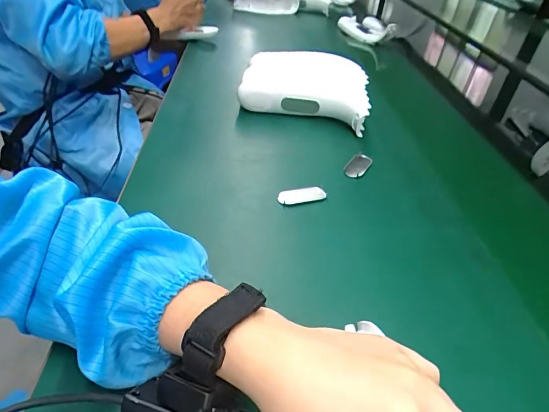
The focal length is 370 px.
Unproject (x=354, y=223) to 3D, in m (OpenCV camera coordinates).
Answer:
(0.094, 0.020, 0.439)

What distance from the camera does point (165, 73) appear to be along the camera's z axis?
149.7cm

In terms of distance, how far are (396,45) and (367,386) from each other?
1.048m

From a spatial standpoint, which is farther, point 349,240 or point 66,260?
point 349,240

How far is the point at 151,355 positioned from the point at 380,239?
11.07 inches

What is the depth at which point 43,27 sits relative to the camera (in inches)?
24.77

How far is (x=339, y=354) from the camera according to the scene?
203mm

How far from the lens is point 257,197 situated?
0.430 meters

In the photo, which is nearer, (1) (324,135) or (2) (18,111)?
(1) (324,135)

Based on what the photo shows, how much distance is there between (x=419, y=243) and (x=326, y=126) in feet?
0.815

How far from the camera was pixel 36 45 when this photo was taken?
2.094ft

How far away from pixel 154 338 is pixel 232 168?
0.928ft

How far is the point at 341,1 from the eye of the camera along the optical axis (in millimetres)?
1351

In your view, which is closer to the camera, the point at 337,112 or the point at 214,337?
the point at 214,337

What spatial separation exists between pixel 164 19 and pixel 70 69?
0.729ft

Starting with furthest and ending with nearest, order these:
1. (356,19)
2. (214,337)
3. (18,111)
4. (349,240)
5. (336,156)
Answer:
(356,19)
(18,111)
(336,156)
(349,240)
(214,337)

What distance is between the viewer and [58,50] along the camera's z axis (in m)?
0.638

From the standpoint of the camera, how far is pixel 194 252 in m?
0.274

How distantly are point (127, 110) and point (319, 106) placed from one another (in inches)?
20.66

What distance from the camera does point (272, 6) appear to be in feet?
3.538

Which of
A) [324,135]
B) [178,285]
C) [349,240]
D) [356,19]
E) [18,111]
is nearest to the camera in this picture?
[178,285]

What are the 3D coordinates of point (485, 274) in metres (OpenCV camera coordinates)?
(0.227, 0.073, 0.402)

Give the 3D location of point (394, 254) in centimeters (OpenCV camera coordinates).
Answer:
(13.8, 5.5, 42.8)
